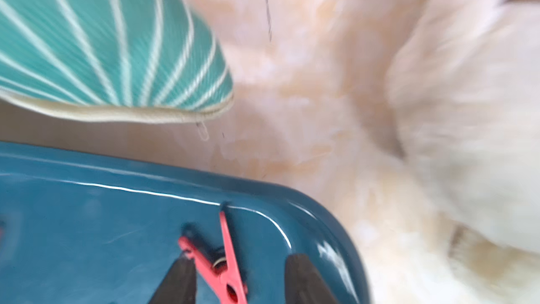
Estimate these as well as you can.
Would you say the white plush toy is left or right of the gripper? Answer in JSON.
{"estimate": "right"}

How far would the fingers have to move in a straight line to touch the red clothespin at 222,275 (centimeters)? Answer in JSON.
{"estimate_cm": 8.3}

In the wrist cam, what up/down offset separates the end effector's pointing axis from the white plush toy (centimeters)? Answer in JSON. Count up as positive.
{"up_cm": 5.1}

